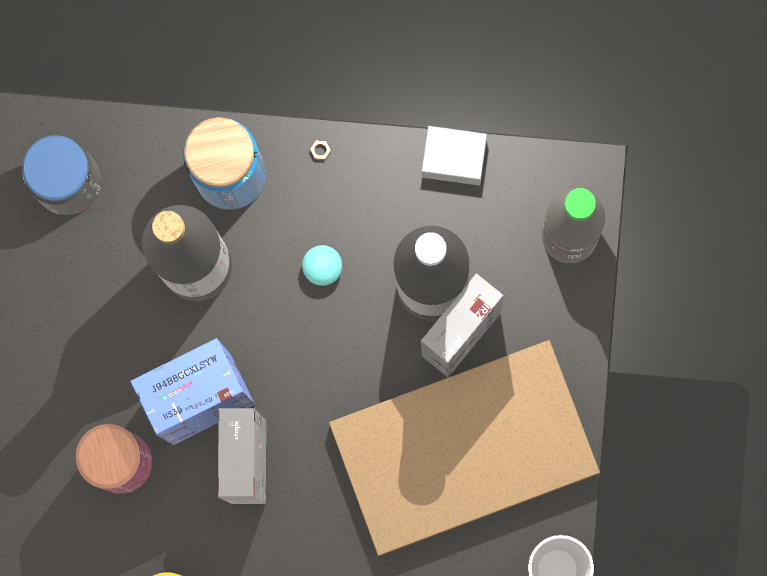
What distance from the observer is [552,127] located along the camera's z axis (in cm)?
372.0

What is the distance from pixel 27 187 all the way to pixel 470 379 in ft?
1.662

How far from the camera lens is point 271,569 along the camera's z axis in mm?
2835

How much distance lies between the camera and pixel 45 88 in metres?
3.744

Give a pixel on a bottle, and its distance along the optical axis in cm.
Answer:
[573, 225], 268.7 cm

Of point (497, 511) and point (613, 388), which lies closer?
point (497, 511)

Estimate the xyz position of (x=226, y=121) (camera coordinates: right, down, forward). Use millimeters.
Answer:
(-160, -170, 2739)

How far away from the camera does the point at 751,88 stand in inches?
146.43

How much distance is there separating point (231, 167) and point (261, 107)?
1.008 meters

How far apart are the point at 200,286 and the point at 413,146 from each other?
0.295 metres

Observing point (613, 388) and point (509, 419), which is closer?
point (509, 419)

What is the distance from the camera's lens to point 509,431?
2813mm

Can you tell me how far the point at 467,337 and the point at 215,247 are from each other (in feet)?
0.879

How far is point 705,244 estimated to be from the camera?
369.5 centimetres

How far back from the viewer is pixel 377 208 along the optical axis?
2.878m

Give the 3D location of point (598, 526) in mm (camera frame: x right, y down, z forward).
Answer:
(293, 324, 3653)

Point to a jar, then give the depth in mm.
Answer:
[61, 175], 2790 mm

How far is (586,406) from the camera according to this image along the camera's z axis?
284.7 centimetres

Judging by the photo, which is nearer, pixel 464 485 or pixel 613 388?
pixel 464 485
